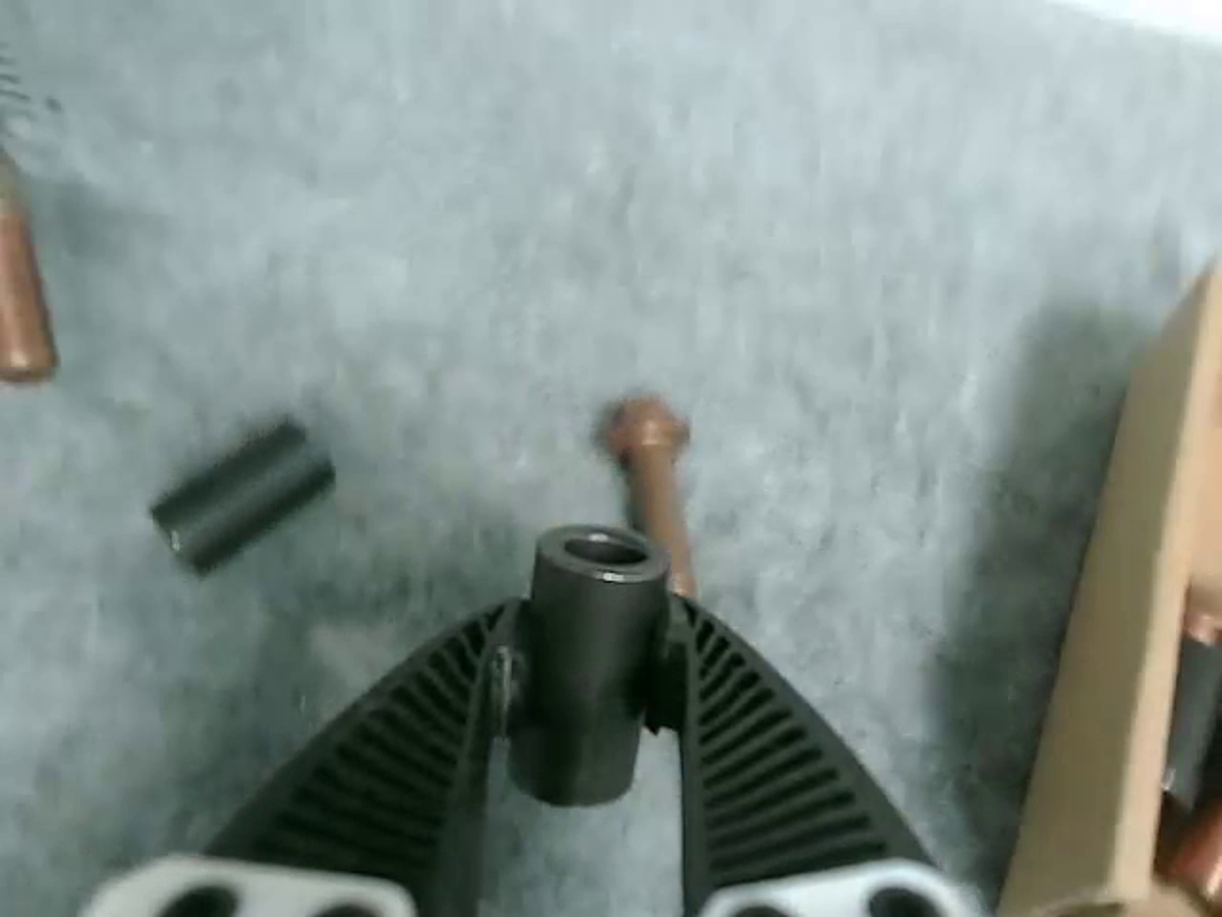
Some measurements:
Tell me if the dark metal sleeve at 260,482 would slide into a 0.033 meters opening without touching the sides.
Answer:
yes
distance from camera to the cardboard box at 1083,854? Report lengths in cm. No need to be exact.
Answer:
13 centimeters
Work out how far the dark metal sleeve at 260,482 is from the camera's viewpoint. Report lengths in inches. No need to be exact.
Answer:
7 inches
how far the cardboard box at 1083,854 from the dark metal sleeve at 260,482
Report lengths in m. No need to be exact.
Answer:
0.16 meters
